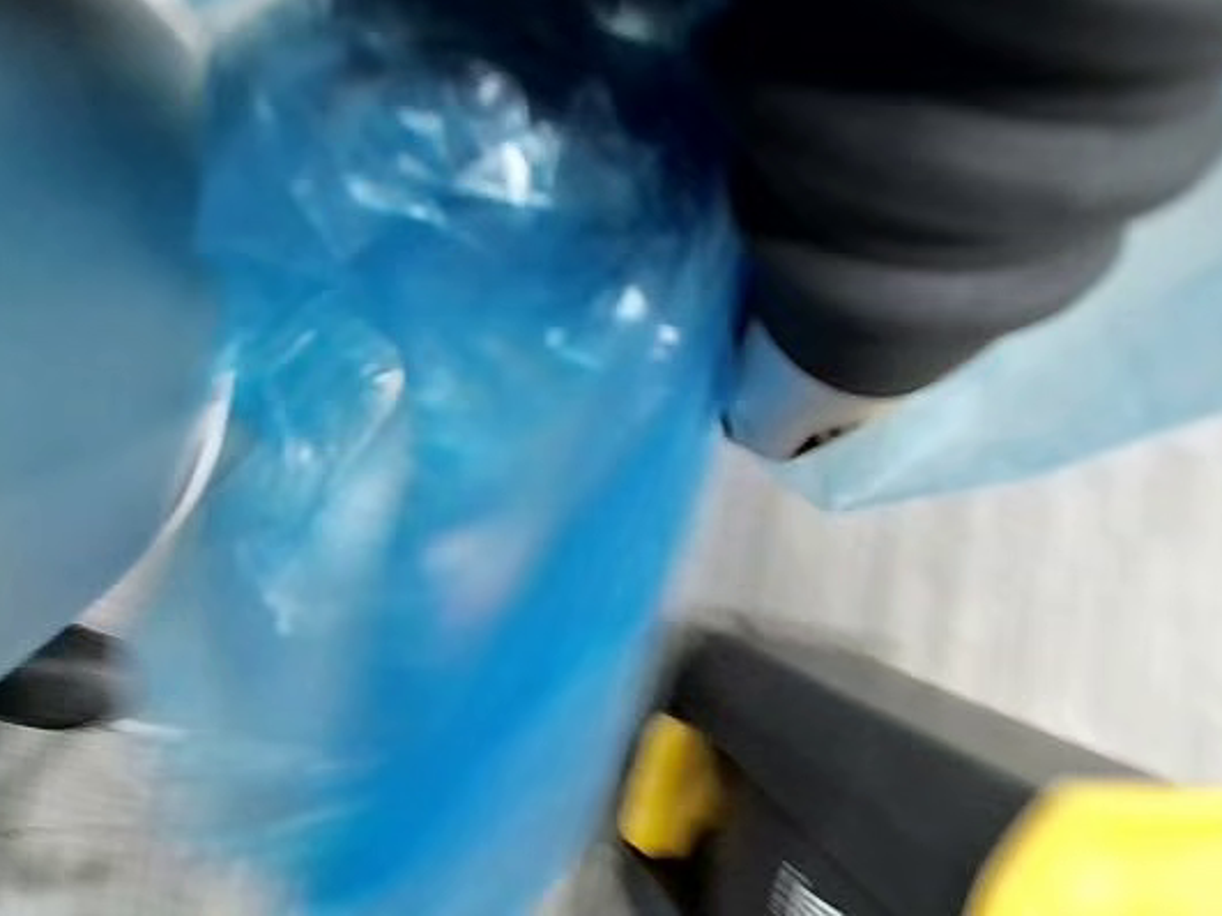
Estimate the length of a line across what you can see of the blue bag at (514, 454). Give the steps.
Physical span ≈ 5.4 cm
Endpoints: (234, 419), (700, 478)
Apparent span = √((700 − 234)² + (478 − 419)²) = 470 px
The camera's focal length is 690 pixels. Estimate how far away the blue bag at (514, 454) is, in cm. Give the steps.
Distance from the camera = focal length × physical span / apparent span = 690 × 5.4 / 470 = 7.9 cm
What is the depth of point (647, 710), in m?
0.680
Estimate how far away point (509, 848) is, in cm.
9.6
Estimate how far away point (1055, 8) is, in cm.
4.1
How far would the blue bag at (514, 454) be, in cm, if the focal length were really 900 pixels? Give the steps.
Distance from the camera = focal length × physical span / apparent span = 900 × 5.4 / 470 = 10.3 cm
